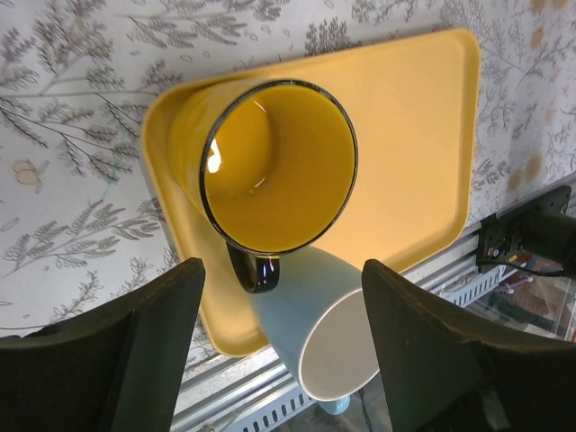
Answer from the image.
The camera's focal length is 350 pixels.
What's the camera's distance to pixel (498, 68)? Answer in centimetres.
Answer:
Roughly 35.8 cm
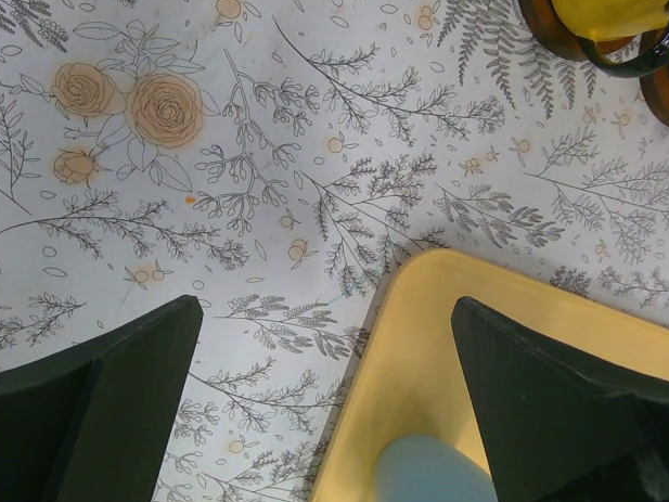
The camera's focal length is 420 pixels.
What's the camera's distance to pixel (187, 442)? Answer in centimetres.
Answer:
Roughly 26.2 cm
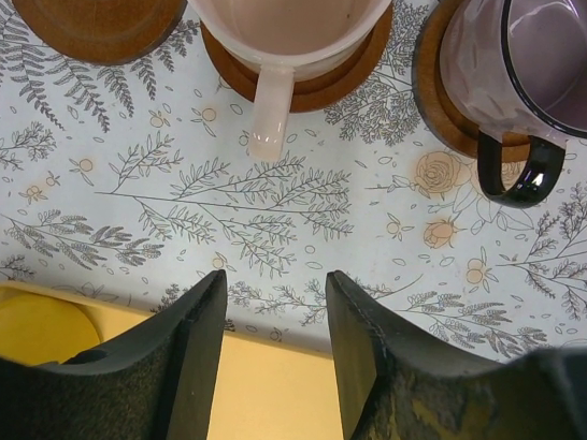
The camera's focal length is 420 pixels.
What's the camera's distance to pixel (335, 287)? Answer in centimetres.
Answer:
Roughly 12.6 cm
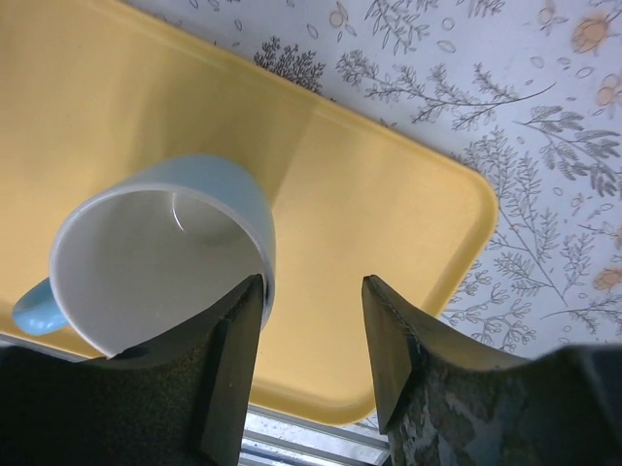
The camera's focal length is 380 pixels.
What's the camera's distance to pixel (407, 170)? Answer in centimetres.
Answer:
Roughly 23.6 cm
